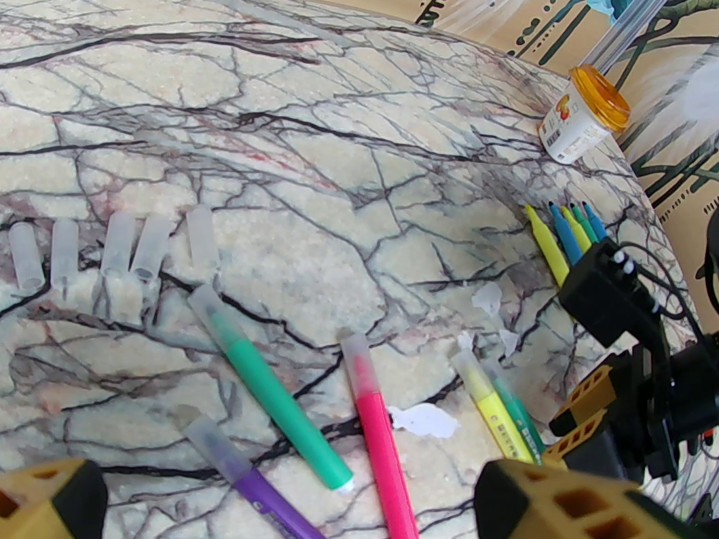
Prompt: Sorting items by how far they are from the camera, closest first, does the yellow pen at column 541, row 231 come after the pink pen at column 396, row 506?
Response: yes

Prompt: If paper is unrolled rightward across the image from beyond both, which of the yellow pen at column 541, row 231 or the green pen at column 210, row 307 vanishes under it first?
Response: the green pen

Prompt: On which side of the yellow pen at column 541, row 231, right or left as the camera sees it, should a brace go so it doesn't tip when the gripper pulls it sideways?
Response: left

Prompt: Moving the pink pen at column 396, row 506 only sideways to close the gap with the green pen at column 210, row 307, does it go left or right?
Response: left

Prompt: If a depth cutoff kept only the closer of the yellow pen at column 541, row 231 and the pink pen at column 396, row 506, would the yellow pen at column 541, row 231 be cut out?
Response: yes

Prompt: Scanning this photo from bottom to top, which do you reach first, the pink pen at column 396, row 506 or the green pen at column 210, row 307?
Response: the pink pen

